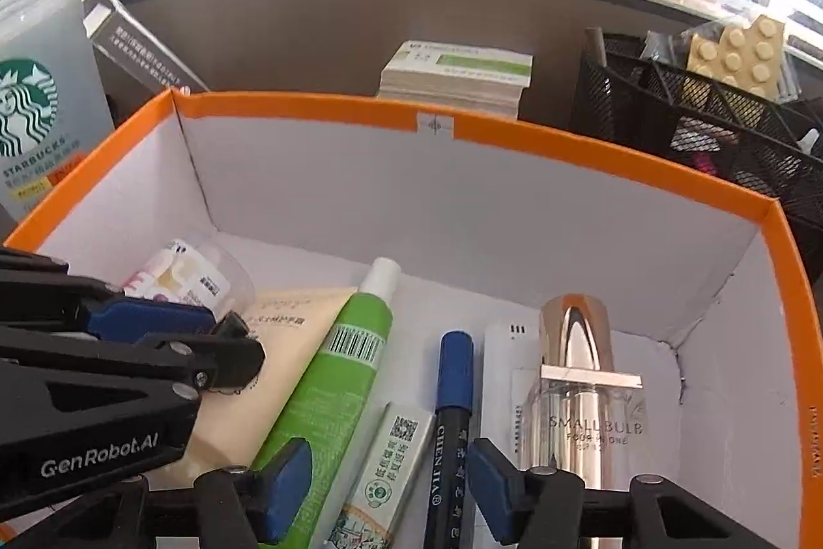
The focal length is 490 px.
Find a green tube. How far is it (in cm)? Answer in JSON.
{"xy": [322, 410], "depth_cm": 19.9}
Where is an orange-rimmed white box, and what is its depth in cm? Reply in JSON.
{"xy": [496, 216], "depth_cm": 20.3}
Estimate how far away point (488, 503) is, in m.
0.10
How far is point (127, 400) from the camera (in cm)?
9.6
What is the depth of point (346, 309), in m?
0.22
